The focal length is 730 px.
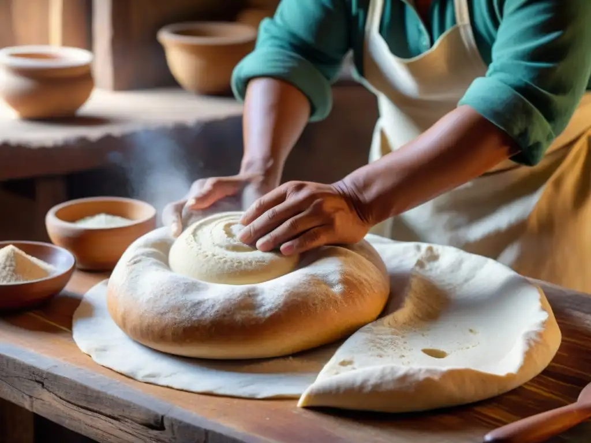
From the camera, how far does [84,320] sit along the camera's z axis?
1.24 metres

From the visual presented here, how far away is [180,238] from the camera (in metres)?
1.28

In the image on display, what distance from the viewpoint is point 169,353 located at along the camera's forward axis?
1128 millimetres

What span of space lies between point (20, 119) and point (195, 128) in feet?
1.71

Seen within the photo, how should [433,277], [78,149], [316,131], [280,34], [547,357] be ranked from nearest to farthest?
[547,357]
[433,277]
[280,34]
[78,149]
[316,131]

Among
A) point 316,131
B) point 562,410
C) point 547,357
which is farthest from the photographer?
point 316,131

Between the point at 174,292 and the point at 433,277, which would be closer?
the point at 174,292

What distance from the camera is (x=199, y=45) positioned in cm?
247

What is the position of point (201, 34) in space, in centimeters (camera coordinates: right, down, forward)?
(-35, -69, 271)

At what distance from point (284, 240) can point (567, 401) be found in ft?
1.64

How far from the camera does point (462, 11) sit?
1510mm

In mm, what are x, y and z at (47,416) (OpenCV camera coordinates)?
(-371, 292, 1094)

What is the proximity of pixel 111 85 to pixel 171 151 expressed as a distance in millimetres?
503

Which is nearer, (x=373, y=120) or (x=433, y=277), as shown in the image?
(x=433, y=277)

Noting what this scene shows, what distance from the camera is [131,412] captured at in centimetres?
98

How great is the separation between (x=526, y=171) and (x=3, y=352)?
1.17 metres

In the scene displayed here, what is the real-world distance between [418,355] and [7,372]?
62 centimetres

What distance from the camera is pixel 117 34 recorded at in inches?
98.8

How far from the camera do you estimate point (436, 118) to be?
1.73 metres

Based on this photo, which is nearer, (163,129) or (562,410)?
(562,410)

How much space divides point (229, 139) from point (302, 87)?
2.61 feet

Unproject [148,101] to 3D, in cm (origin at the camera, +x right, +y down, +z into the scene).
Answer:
(-51, -41, 252)

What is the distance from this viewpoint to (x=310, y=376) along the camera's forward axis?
1.07 metres
